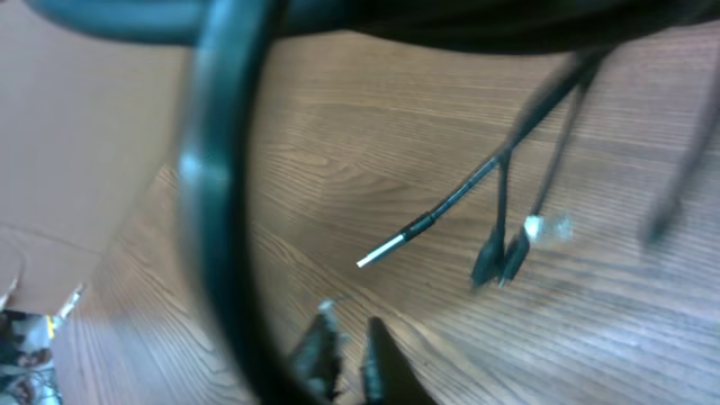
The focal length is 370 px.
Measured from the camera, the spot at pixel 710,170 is 26 centimeters away.
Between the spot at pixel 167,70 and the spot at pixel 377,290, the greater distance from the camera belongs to the spot at pixel 167,70.
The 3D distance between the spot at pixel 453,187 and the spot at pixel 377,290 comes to 13 centimeters.
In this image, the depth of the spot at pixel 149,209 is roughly 74 centimeters.
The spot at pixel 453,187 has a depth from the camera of 38 centimeters.
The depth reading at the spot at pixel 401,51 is 52 centimeters.
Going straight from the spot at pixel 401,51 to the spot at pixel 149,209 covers 58 centimeters.
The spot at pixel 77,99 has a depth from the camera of 66 centimeters.
